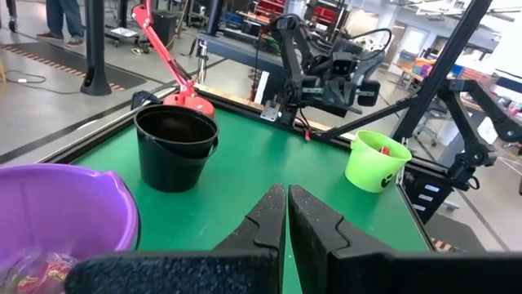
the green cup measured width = 4.6 inches
